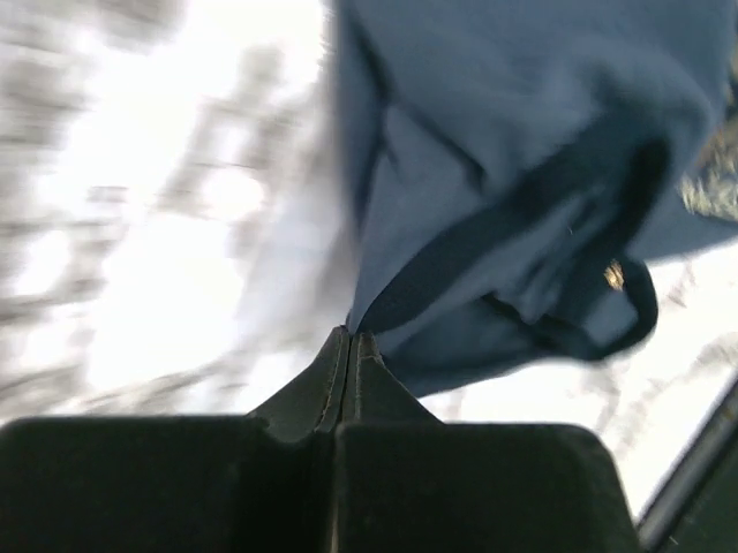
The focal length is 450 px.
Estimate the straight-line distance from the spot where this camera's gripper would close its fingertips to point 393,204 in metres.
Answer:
0.076

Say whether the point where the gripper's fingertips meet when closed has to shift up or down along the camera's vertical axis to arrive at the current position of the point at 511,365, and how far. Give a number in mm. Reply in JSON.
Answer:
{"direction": "down", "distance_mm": 26}

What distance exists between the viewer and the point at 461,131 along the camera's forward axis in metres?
0.199

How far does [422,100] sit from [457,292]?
0.087 meters

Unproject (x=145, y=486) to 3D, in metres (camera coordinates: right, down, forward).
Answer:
(-0.016, 0.014, 0.031)

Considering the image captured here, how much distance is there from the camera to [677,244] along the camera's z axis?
0.237 m

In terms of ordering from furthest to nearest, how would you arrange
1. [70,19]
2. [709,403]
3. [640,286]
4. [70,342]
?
[709,403] → [640,286] → [70,342] → [70,19]

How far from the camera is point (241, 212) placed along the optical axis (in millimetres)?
203

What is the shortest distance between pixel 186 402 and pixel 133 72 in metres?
0.149

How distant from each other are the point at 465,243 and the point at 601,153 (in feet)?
0.257

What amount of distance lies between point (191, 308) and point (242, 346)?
3.0 centimetres

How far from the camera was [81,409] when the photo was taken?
0.211 m

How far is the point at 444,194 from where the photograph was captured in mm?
206

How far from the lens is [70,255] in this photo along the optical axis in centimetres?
19.5

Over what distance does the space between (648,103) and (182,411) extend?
0.867 feet

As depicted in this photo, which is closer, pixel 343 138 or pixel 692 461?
pixel 343 138

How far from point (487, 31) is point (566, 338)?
156mm

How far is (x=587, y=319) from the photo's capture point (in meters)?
0.235

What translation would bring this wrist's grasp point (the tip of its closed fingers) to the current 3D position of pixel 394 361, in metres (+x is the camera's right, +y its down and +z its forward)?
(0.018, 0.020, 0.073)

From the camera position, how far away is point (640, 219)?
222mm

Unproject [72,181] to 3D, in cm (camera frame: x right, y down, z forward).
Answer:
(-12.6, -4.2, 18.8)

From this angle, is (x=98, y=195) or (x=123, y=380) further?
(x=123, y=380)

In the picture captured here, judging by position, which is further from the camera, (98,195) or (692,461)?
(692,461)

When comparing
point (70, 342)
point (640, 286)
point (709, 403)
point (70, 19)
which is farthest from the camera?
point (709, 403)

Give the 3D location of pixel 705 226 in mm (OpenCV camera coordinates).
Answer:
(177, -29, 237)

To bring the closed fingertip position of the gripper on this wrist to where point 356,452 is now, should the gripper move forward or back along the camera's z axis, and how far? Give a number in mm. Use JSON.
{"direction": "back", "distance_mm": 116}

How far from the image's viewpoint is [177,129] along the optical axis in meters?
0.190
